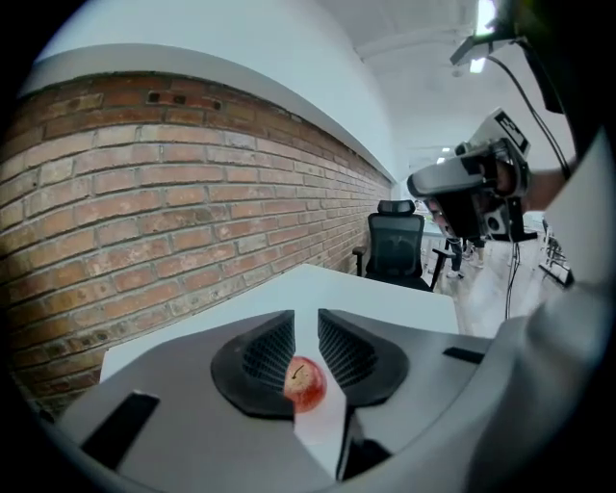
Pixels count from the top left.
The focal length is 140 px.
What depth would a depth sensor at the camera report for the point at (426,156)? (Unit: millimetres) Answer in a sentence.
It's about 2432 millimetres away.
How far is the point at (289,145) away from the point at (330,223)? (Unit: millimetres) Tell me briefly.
471 millimetres
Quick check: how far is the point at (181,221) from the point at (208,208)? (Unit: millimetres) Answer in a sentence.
They're about 80 millimetres apart.
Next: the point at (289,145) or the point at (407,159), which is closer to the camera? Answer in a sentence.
I'd say the point at (289,145).
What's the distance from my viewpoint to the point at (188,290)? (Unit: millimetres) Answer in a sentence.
I'd estimate 320 millimetres.
